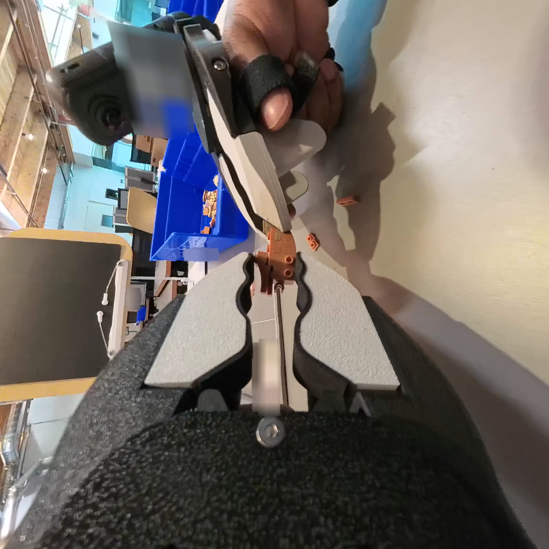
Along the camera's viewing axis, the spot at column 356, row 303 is 9.0 centimetres out.
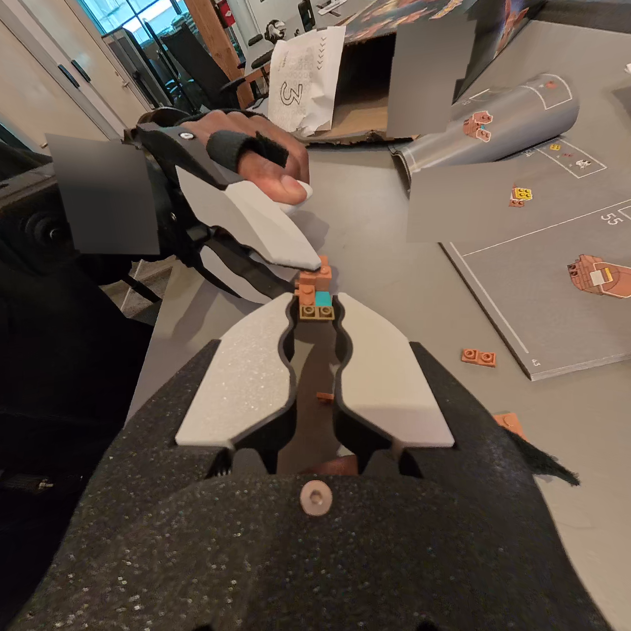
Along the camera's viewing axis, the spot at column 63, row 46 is 238.1 centimetres out.
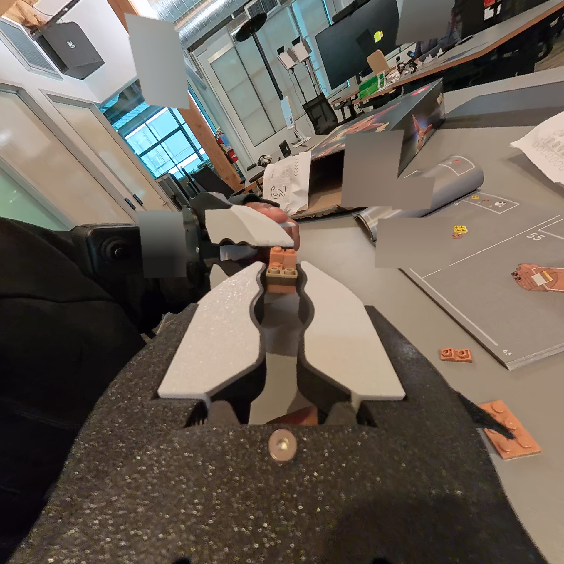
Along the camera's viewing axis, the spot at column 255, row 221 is 15.3 centimetres out.
